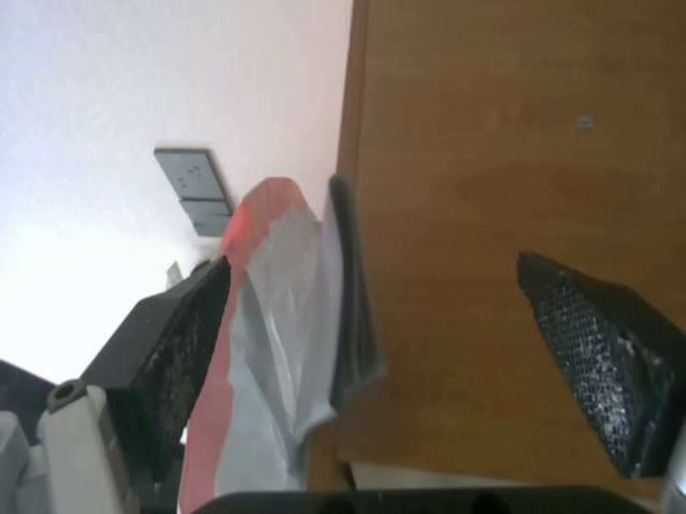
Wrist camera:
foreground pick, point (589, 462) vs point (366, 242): point (589, 462)
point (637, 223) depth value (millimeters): 195
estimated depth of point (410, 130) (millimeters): 228
